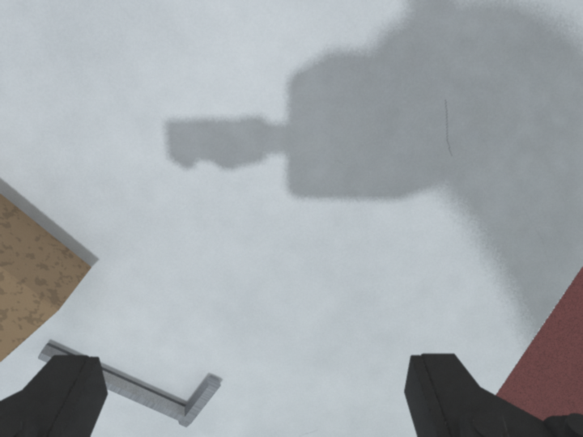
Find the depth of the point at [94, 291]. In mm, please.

206

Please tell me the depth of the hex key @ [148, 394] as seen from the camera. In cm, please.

22.6

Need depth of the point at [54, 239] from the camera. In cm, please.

19.3

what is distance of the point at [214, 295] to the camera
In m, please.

0.207

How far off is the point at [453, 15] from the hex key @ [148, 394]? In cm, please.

21.2

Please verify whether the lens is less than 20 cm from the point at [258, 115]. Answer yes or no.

yes

